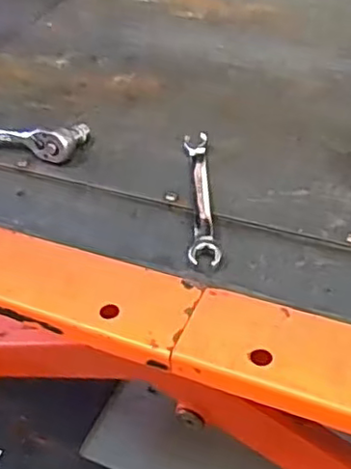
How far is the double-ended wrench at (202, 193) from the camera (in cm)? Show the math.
Edge pixels: (205, 132), (211, 267)
True size parallel to the image plane ≈ 11.4 cm
Apparent size = √((211 − 205)² + (267 − 132)²) = 135 px
Focal length ≈ 640 px
Depth = focal length × true size / apparent size = 640 × 11.4 / 135 = 54.0 cm
